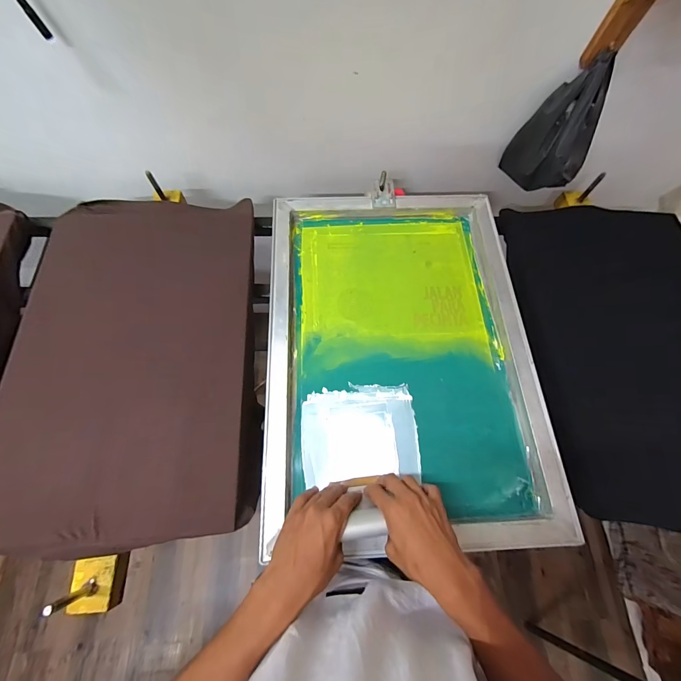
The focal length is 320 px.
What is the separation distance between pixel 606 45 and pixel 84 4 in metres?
0.88

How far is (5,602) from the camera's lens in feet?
3.67

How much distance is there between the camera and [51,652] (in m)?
1.07

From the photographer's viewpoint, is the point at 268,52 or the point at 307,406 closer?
the point at 307,406

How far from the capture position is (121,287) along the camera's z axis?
59.4 centimetres

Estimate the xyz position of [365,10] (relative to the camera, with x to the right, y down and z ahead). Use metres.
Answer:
(0.044, -0.579, 0.564)

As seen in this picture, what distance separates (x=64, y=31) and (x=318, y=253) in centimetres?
56.3

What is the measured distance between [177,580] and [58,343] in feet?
3.50

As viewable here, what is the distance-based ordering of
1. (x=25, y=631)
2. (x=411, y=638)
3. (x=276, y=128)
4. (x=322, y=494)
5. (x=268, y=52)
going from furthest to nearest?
(x=25, y=631)
(x=276, y=128)
(x=268, y=52)
(x=322, y=494)
(x=411, y=638)

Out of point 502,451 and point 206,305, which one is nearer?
point 502,451

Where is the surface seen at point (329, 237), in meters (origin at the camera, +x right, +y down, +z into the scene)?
(-0.023, -0.223, 0.694)

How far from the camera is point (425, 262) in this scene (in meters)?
0.67

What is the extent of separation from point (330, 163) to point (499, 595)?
1548mm

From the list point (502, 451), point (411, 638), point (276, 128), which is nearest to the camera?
point (411, 638)

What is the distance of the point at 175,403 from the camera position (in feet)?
1.83

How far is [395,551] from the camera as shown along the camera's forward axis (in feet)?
1.19

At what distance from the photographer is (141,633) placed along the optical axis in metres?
1.11

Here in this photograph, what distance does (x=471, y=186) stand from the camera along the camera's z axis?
2.708 ft

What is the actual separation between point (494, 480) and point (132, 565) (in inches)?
52.02

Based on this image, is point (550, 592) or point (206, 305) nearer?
point (206, 305)

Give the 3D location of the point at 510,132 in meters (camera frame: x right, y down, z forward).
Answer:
(0.386, -0.470, 0.727)

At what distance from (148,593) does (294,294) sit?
1265mm

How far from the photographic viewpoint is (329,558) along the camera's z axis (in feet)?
1.15
